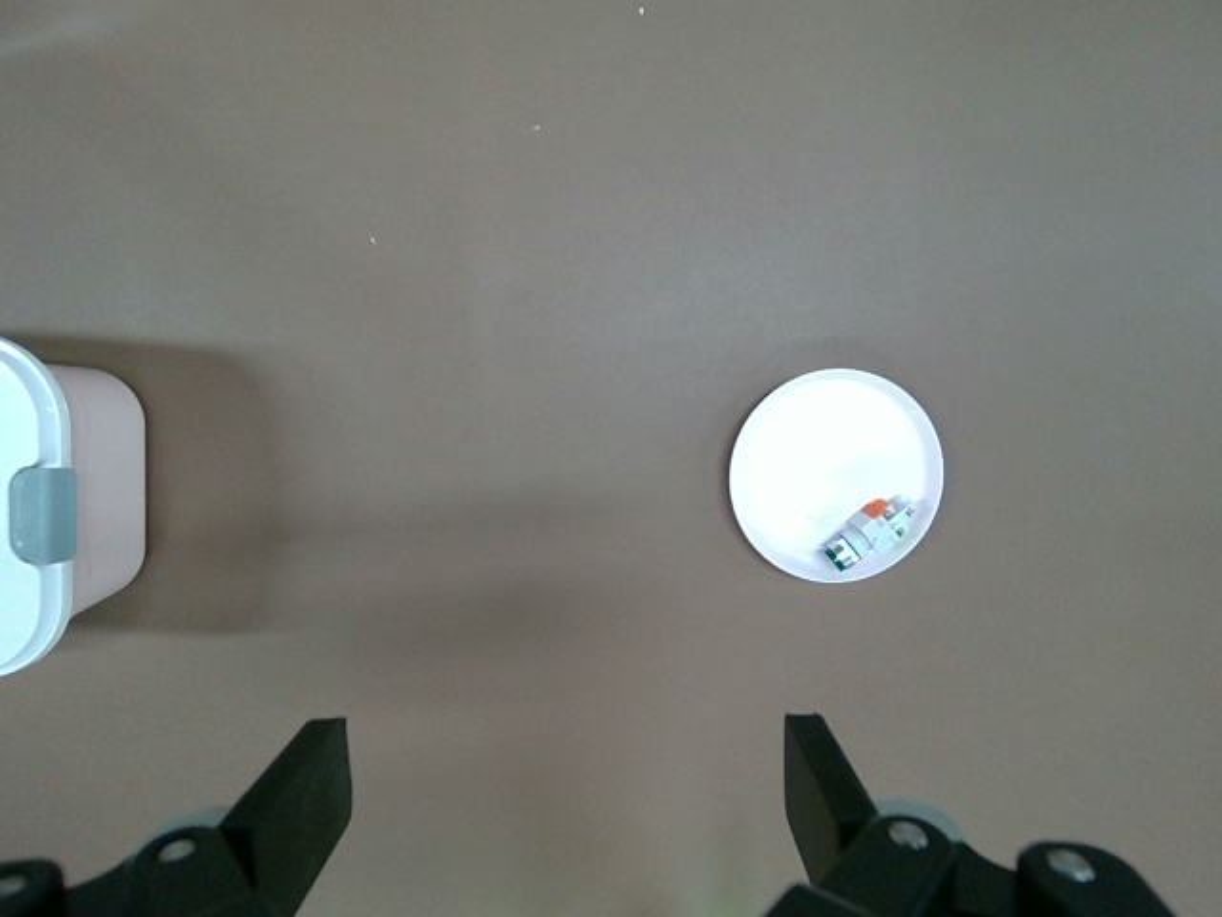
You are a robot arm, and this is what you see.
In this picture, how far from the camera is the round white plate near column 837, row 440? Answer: 641 mm
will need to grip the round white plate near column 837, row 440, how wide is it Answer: 183 mm
